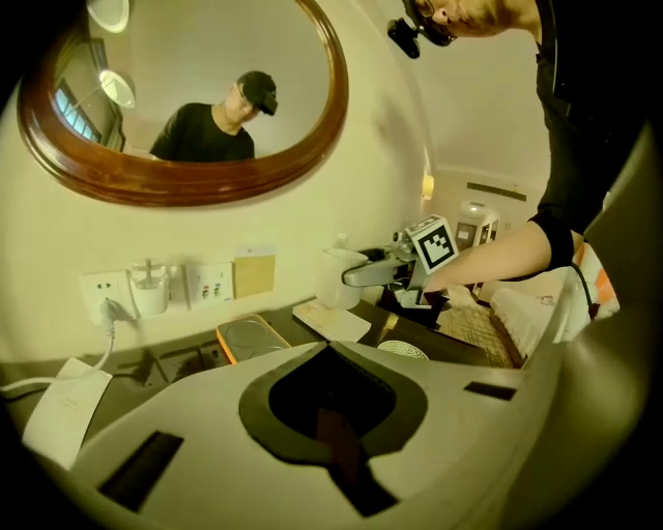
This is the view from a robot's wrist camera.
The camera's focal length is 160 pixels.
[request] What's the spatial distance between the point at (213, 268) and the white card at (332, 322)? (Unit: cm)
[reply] 28.3 centimeters
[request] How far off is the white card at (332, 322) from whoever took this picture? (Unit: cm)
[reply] 36.5 centimeters
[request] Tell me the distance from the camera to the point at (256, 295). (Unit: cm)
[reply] 35.4 centimeters
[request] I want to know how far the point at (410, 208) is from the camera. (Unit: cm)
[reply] 143.5 centimeters
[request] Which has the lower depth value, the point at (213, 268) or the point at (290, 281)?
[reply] the point at (213, 268)
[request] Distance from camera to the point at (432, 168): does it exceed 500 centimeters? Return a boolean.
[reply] false
